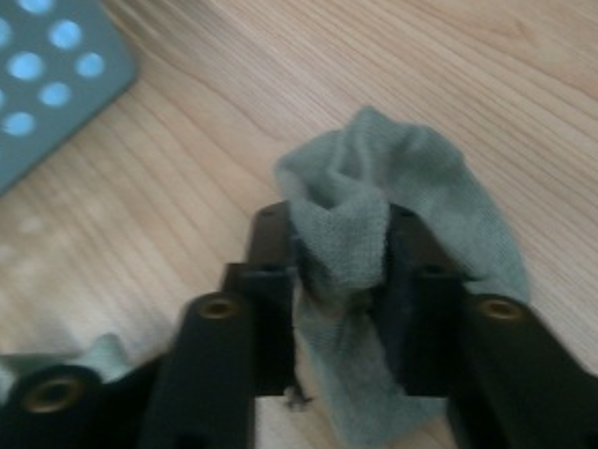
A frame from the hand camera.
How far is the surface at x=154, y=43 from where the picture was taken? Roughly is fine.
about 175 millimetres
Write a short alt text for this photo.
A black robotic gripper pinches a grey-green piece of fabric above a light wood-grain surface.
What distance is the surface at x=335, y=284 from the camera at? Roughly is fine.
about 94 millimetres
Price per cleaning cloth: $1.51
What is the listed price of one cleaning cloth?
One cleaning cloth is listed at $1.51.
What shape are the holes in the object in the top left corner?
The holes are round.
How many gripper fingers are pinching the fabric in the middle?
Two fingers
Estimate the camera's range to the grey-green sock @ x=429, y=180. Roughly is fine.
about 136 millimetres
